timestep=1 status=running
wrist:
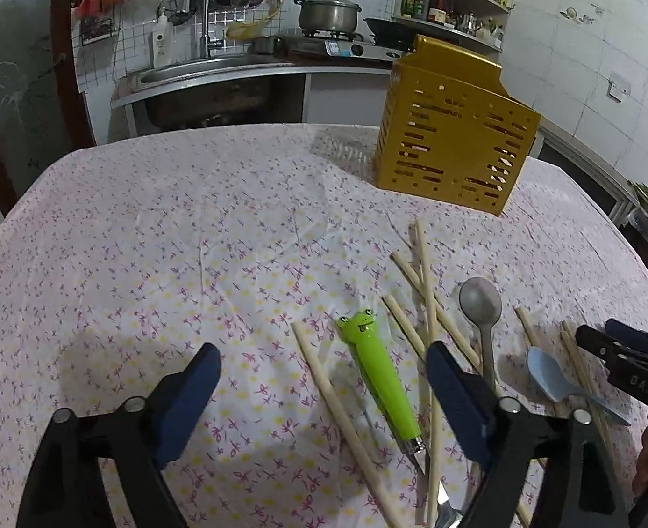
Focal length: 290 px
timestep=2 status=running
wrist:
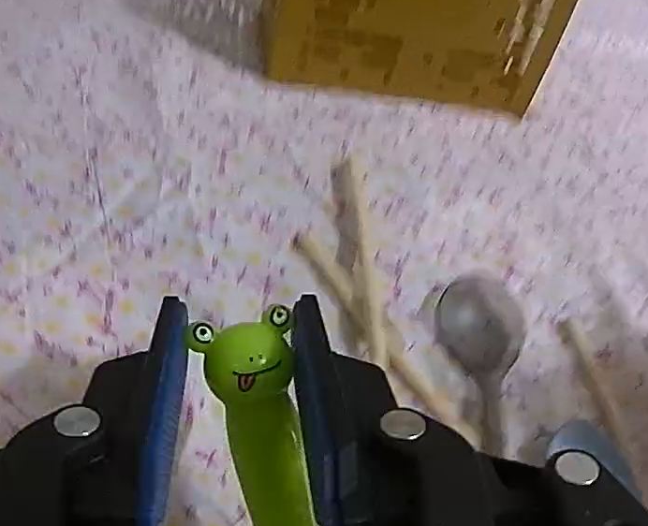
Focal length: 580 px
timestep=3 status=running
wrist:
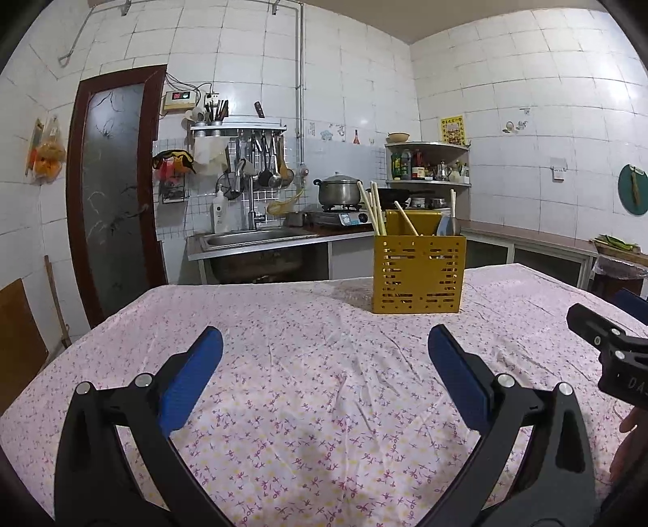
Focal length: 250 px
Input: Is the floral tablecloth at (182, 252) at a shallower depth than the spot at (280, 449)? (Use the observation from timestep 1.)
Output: No.
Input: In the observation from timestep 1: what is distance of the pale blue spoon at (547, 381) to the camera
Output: Maybe 0.134 m.
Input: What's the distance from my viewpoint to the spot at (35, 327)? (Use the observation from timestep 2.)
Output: The depth is 0.172 m.
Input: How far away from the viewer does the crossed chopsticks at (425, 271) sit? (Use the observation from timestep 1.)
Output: That's 0.203 m.
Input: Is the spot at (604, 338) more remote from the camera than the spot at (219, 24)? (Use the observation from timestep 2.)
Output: No.
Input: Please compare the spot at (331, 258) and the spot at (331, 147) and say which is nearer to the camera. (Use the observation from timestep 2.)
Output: The spot at (331, 258).
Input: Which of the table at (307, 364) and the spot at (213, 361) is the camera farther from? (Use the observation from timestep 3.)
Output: Farther: the table at (307, 364)
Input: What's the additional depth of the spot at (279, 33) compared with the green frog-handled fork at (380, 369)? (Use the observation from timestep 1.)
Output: About 0.934 m further away.
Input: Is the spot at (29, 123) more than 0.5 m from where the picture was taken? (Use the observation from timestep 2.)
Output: No.
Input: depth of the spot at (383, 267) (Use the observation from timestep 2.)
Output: 0.225 m from the camera.
